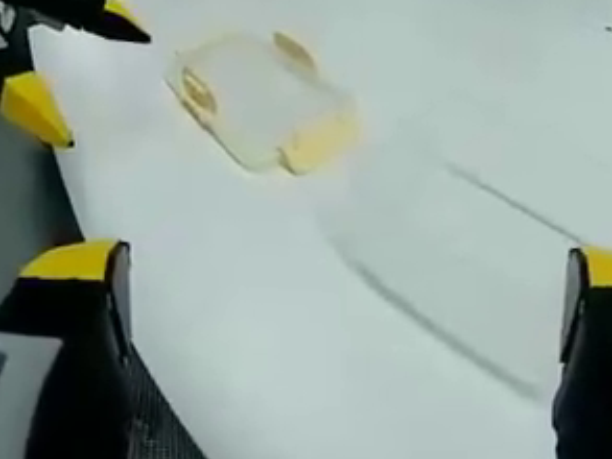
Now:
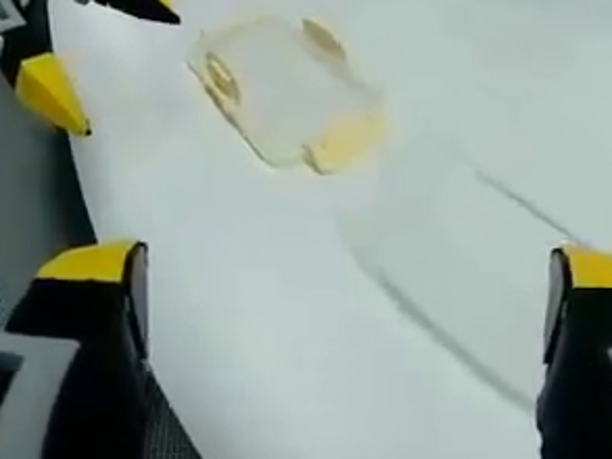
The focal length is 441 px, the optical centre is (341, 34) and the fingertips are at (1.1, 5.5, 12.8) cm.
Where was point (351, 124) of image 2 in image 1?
[322, 126]
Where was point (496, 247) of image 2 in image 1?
[473, 236]
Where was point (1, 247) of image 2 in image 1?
out of view
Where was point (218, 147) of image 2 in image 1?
[196, 154]
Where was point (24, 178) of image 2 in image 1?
[13, 192]
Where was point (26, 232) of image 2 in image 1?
[17, 243]
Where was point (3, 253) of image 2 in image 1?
out of view
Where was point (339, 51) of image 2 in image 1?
[308, 59]
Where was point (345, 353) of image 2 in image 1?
[332, 344]
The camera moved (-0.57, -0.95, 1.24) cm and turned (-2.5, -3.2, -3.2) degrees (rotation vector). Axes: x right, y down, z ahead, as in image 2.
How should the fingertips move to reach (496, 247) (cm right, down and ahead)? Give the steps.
Same point in image 1: (473, 236)
Lens distortion: too large to triangulate
Depth by eye ≈ 22.9 cm
Right of the camera ≈ 9.2 cm
Down from the camera ≈ 12.7 cm
From the fingertips = (right, down, depth) - fingertips = (9.2, 12.7, 22.9) - (1.1, 5.5, 12.8) = (8.1, 7.2, 10.1) cm
Between the fingers? no
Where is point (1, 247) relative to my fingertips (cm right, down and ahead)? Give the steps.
Same point in image 1: out of view, so can't triangulate
Depth by eye ≈ 17.1 cm
Right of the camera ≈ -19.2 cm
Down from the camera ≈ 12.0 cm
From the fingertips = (right, down, depth) - fingertips = (-19.2, 12.0, 17.1) - (1.1, 5.5, 12.8) = (-20.3, 6.5, 4.3) cm
Between the fingers? no
